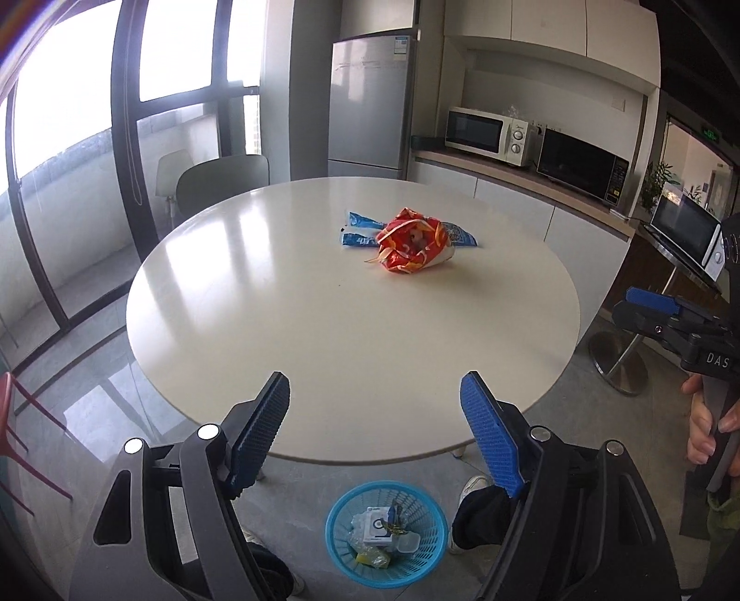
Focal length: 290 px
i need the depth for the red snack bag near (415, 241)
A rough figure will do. Roughly 33 centimeters from the viewpoint.
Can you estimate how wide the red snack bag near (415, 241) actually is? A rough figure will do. About 9 centimeters across.
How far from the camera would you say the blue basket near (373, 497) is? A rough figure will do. Roughly 53 centimeters.
